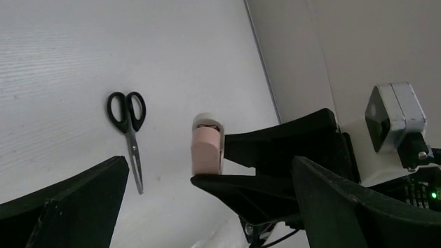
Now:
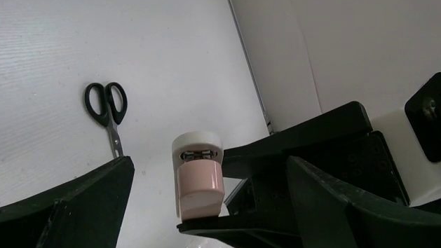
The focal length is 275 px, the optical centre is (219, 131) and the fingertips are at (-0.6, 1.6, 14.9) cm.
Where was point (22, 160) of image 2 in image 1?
[48, 160]
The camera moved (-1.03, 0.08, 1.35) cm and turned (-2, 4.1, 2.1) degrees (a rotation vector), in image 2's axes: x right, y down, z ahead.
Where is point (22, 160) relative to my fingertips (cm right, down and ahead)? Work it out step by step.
Same point in image 1: (48, 160)
Lens distortion: small
Without the rotation = (48, 160) rotated by (2, -4.1, -2.1) degrees = (21, 158)
Parallax in y = 158 - 160 = -2 px, too small to triangulate
Depth by eye ≈ 29.7 cm
Right of the camera ≈ -21.7 cm
Down from the camera ≈ 3.1 cm
From the fingertips = (right, down, depth) - fingertips = (-21.7, 3.1, 29.7) - (-0.6, 1.6, 14.9) = (-21.1, 1.5, 14.8) cm
Between the fingers? no
